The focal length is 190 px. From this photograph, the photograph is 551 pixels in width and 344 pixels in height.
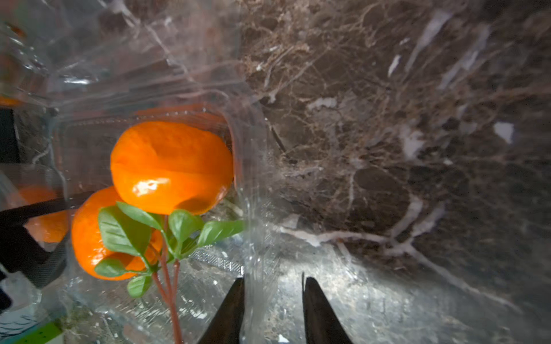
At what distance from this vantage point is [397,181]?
9.6 cm

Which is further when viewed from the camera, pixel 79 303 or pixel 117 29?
pixel 79 303

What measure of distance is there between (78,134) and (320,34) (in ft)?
0.99

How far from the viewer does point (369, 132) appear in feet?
0.32

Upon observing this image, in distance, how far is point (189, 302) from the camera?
0.18 metres

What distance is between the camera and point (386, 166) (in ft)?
0.32

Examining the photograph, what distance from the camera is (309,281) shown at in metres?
0.09

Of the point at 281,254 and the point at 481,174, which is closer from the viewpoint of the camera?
the point at 481,174

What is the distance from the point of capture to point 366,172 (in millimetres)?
101

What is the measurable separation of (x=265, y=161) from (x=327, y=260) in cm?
6.9

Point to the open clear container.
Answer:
[253,205]

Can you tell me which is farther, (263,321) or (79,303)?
(79,303)

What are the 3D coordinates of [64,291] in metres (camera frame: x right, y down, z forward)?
(-0.362, 0.185, 0.334)

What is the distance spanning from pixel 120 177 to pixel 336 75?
0.13 m

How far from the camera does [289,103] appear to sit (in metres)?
0.12

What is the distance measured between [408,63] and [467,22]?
0.02m

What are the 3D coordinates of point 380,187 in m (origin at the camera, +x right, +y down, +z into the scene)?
(0.055, 0.005, 0.099)

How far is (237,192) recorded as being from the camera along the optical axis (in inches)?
5.50
